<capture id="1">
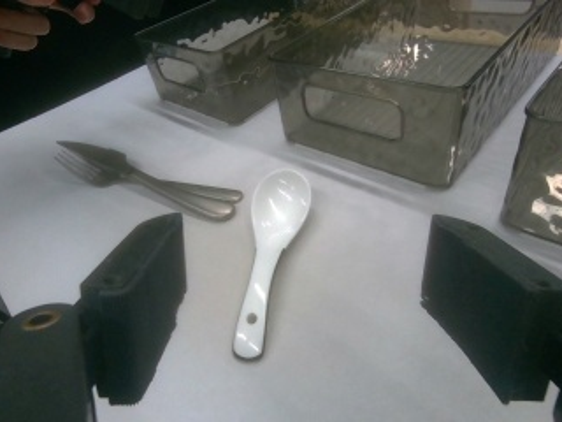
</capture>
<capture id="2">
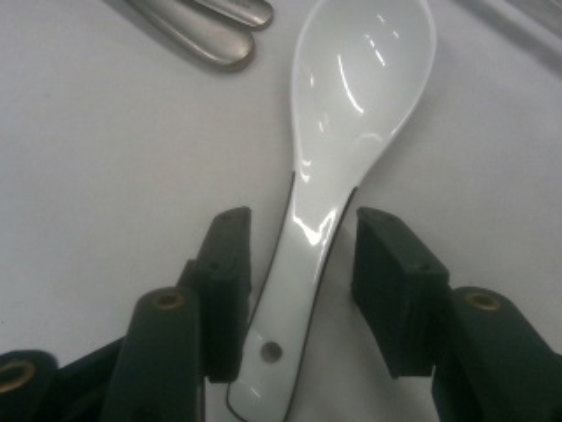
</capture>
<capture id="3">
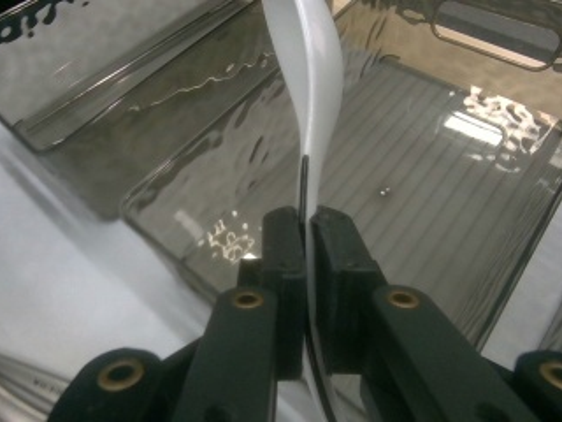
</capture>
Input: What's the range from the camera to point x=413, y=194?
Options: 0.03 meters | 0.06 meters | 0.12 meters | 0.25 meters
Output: 0.25 meters
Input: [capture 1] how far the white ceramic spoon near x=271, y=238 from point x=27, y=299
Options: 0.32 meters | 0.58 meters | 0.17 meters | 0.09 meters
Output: 0.17 meters
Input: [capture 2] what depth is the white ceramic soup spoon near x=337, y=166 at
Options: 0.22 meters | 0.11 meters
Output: 0.11 meters
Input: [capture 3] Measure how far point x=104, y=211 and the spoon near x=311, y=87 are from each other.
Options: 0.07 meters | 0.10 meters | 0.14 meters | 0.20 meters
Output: 0.20 meters
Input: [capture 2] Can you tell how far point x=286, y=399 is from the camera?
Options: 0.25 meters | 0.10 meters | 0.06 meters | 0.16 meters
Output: 0.10 meters
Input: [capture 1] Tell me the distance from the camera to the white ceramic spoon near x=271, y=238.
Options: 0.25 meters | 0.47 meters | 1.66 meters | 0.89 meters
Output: 0.25 meters
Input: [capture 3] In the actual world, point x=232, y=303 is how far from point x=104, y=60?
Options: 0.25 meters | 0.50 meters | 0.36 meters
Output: 0.36 meters
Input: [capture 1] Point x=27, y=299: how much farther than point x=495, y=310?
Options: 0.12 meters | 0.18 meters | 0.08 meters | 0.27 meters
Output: 0.18 meters
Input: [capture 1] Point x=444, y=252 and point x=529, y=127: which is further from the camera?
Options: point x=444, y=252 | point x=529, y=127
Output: point x=529, y=127
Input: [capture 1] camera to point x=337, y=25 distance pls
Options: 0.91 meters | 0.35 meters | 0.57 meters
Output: 0.35 meters
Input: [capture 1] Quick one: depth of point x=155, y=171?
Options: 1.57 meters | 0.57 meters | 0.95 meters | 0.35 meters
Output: 0.35 meters
